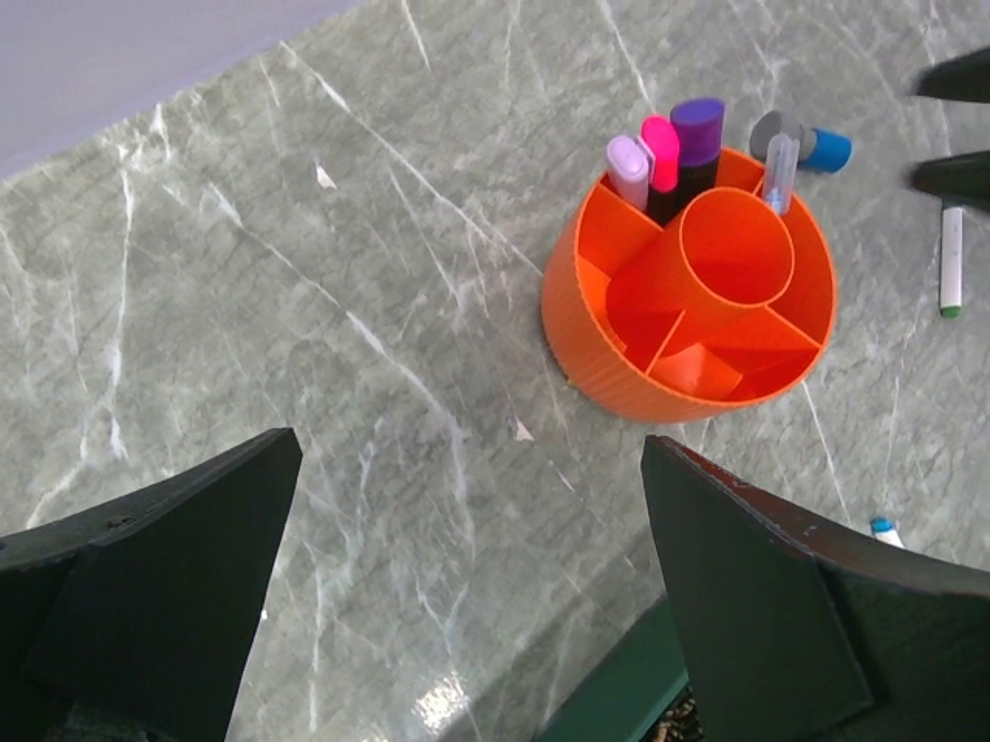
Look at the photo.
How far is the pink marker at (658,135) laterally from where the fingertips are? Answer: Right 3.2 in
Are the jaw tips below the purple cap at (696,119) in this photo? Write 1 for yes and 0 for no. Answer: 1
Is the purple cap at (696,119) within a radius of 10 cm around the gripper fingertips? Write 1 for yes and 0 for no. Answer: 0
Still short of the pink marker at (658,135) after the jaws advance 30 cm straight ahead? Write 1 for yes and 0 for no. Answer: 0
